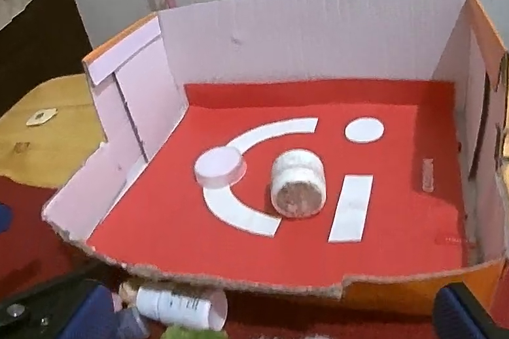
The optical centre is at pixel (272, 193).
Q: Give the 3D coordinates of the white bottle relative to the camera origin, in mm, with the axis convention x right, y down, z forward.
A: -48, 71, 201
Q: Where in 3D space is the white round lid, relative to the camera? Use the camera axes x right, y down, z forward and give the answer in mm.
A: -40, -4, 306
